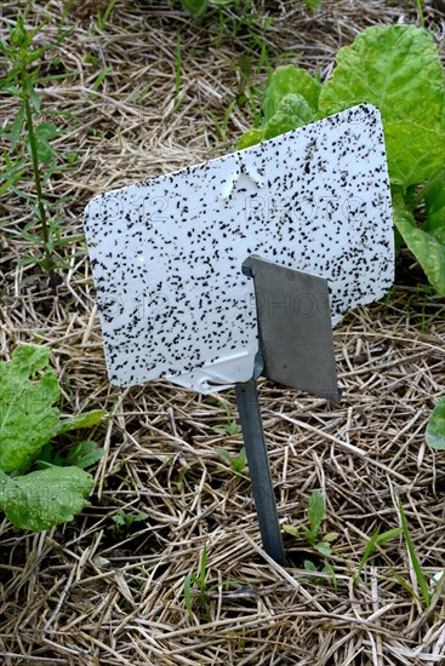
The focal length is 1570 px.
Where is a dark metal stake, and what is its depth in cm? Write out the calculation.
Location: (260, 470)
Endpoints: (245, 383), (277, 562)
Apparent size = √((277 − 245)² + (562 − 383)²) = 182 px
Physical size ≈ 12.4 cm
Distance = focal length × physical size ÷ apparent size = 1570 × 12.4 ÷ 182 = 107.0 cm
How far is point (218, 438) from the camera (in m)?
1.225
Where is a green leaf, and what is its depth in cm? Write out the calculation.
Location: (414, 557)
Endpoints: (399, 498), (428, 606)
Apparent size = √((428 − 399)² + (606 − 498)²) = 112 px
Physical size ≈ 7.5 cm
Distance = focal length × physical size ÷ apparent size = 1570 × 7.5 ÷ 112 = 105.1 cm
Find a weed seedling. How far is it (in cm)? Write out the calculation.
Location: (199, 585)
Endpoints: (192, 619), (204, 546)
Apparent size = √((204 − 192)² + (619 − 546)²) = 74 px
Physical size ≈ 5.1 cm
Distance = focal length × physical size ÷ apparent size = 1570 × 5.1 ÷ 74 = 108.2 cm
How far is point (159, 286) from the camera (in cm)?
99.4
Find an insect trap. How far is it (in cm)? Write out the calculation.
Location: (245, 269)
Endpoints: (129, 385), (376, 109)
Apparent size = √((376 − 129)² + (385 − 109)²) = 370 px
Physical size ≈ 23.7 cm
Distance = focal length × physical size ÷ apparent size = 1570 × 23.7 ÷ 370 = 100.6 cm
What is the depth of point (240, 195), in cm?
99.6
